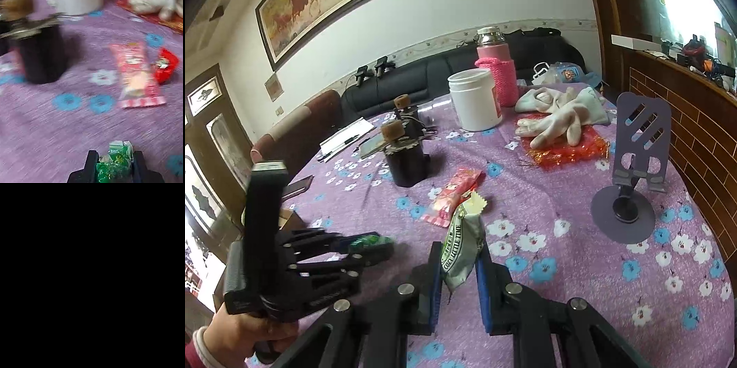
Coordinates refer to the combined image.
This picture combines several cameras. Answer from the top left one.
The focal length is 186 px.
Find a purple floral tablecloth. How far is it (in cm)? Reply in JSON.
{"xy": [25, 140], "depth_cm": 14.6}
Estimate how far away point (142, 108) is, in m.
0.171
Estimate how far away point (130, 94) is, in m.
0.171
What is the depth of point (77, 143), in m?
0.148
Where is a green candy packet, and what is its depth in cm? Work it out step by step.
Position in the image: (112, 167)
Endpoints: (97, 162), (119, 178)
Size in pixels = √((119 − 97)² + (178 − 162)²) = 27 px
Actual size ≈ 1.6 cm
Distance from the camera = focal length × actual size / size in pixels = 186 × 1.6 / 27 = 11.0 cm
